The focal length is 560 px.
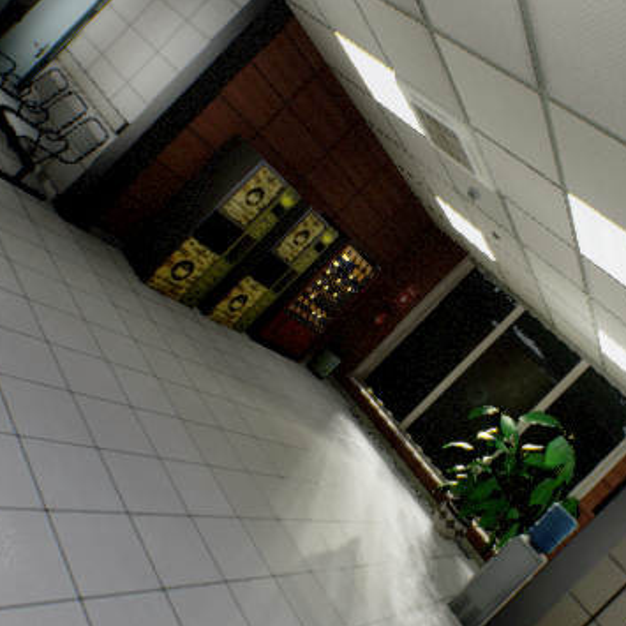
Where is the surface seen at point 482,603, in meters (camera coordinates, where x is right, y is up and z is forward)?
(1.73, -2.96, 5.47)

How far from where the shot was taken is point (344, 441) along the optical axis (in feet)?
25.2

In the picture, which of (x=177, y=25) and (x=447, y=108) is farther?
(x=177, y=25)

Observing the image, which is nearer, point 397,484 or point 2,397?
point 2,397

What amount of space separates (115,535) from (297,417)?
393 cm

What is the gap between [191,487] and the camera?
407cm

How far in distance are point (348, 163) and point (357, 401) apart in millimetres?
3966

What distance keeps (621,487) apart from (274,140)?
5.66 metres

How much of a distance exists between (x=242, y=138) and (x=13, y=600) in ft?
17.4

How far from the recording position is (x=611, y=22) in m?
2.05

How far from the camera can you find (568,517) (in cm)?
534

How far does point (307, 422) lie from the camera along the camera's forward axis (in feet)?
23.5

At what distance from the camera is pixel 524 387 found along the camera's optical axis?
8.41 m

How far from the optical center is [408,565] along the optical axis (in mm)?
5783

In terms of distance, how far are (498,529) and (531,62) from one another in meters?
6.29

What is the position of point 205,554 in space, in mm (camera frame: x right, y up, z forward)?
(-619, -1470, 3572)

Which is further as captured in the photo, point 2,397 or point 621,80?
point 2,397

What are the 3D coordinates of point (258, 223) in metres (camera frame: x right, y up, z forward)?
(-0.59, 1.07, 6.95)

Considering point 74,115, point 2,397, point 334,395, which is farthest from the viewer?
point 334,395

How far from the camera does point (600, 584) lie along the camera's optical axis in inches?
185

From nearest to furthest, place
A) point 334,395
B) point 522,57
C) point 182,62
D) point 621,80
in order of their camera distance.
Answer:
1. point 621,80
2. point 522,57
3. point 182,62
4. point 334,395

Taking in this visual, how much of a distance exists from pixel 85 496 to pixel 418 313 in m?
7.16

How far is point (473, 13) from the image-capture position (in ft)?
9.59
